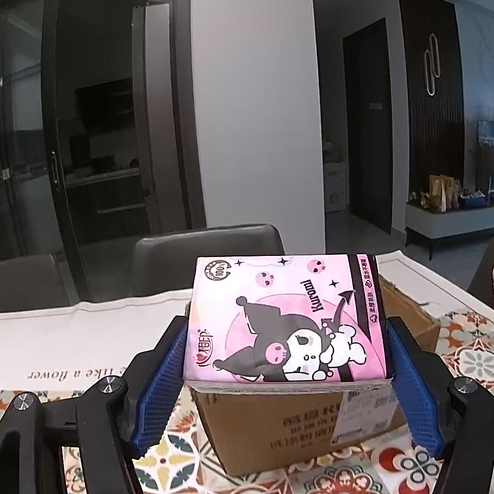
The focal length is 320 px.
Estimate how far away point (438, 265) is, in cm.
232.3
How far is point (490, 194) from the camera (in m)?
2.582
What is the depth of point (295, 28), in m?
1.308
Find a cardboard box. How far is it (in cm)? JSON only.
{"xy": [254, 433], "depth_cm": 25.2}
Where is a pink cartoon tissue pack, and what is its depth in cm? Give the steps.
Position in the image: (271, 322)
Endpoints: (188, 326), (384, 322)
Span in the image = sqrt((384 - 188)**2 + (326 - 322)**2) = 196 px
Actual span ~ 6.9 cm
Distance = focal length * actual span / span in the image = 320 * 6.9 / 196 = 11.3 cm
